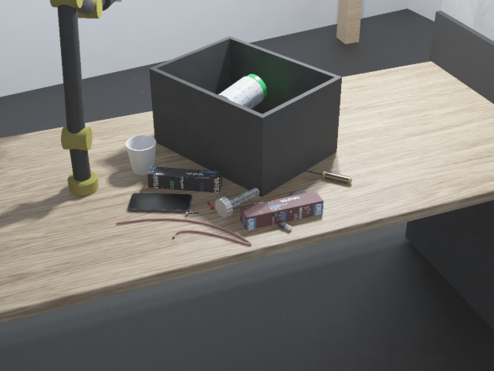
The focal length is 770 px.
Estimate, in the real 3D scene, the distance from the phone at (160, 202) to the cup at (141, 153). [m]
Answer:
0.15 m
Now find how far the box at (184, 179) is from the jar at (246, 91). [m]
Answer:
0.29 m
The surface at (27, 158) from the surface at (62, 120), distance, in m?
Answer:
1.77 m
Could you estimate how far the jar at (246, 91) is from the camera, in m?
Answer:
2.00 m
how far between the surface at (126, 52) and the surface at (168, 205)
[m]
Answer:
2.56 m
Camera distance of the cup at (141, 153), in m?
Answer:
1.93 m
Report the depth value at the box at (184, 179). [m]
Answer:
1.90 m
